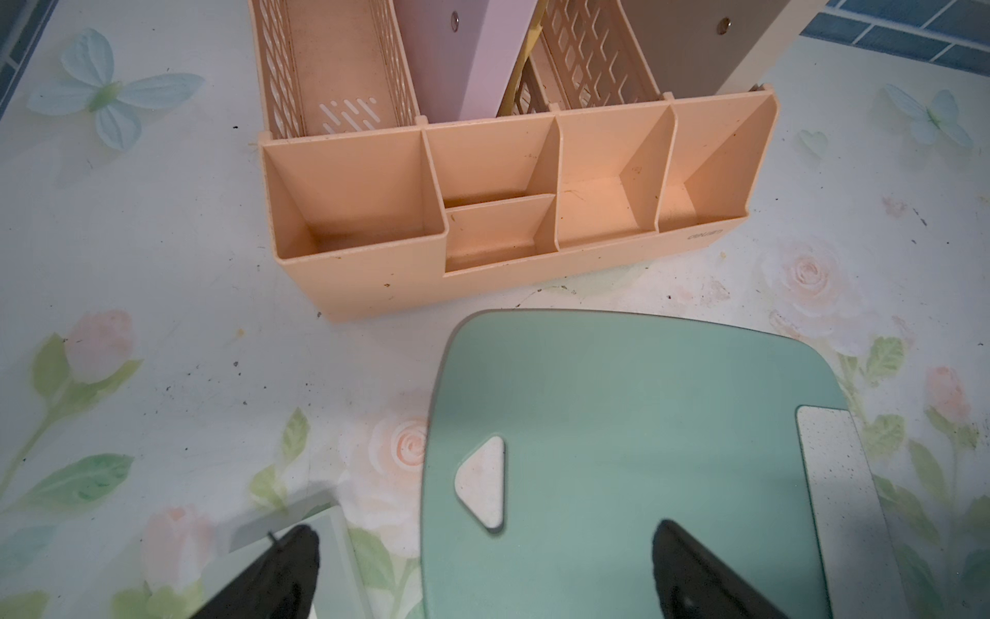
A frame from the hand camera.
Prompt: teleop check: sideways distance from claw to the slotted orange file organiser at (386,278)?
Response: It's 0.058 metres left.

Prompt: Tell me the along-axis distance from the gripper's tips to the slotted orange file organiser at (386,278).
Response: 0.126 metres or so.

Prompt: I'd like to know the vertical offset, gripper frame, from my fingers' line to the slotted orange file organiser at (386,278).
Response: Approximately 0.018 metres up.

